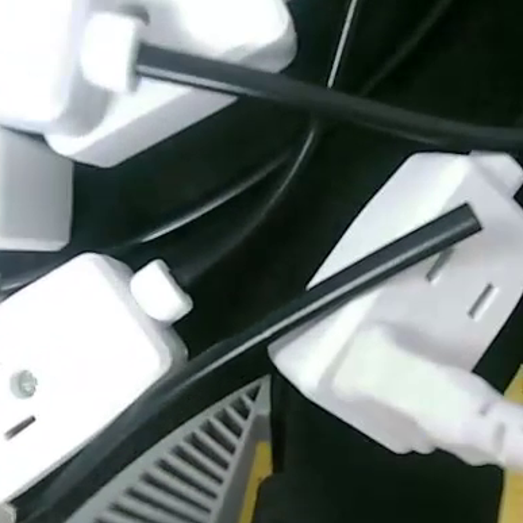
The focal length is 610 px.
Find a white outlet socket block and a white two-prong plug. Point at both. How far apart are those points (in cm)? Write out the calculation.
White outlet socket block: at (227, 14), depth ≈ 11.2 cm
White two-prong plug: at (387, 362), depth ≈ 9.7 cm
Offset in the image plane ≈ 6.7 cm
Depth offset = 11.2 - 9.7 = 1.5 cm
Total distance = √(offset in the image plane² + depth offset²) = √(6.7² + 1.5²) = 6.9 cm
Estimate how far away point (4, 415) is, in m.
0.116
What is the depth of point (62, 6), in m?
0.105
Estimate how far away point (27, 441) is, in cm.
11.6
